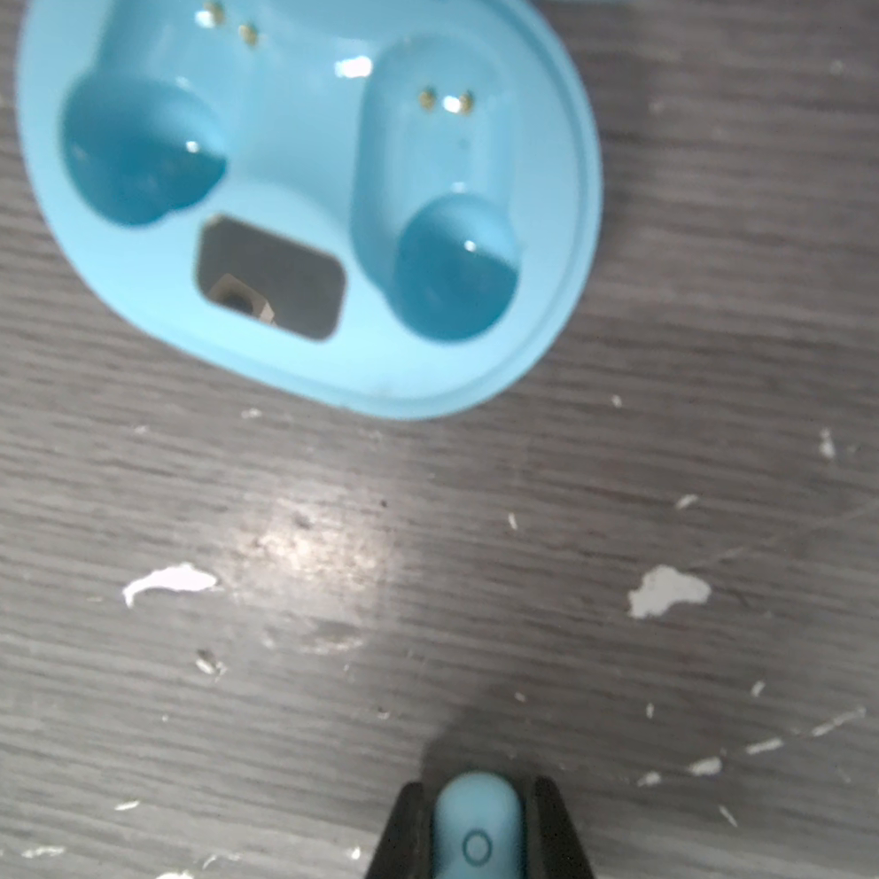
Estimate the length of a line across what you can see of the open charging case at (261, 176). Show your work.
Real size ≈ 5.9 cm
Edge pixels: (28, 176), (602, 176)
Size in the image = 602 − 28 = 574 px
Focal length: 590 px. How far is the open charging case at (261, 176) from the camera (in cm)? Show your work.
Distance from the camera = focal length × real size ÷ size in the image = 590 × 5.9 ÷ 574 = 6.1 cm
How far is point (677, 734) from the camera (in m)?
0.090
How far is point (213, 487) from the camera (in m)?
0.088
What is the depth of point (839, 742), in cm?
8.7
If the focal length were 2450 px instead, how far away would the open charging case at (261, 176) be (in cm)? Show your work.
Distance from the camera = focal length × real size ÷ size in the image = 2450 × 5.9 ÷ 574 = 25.2 cm
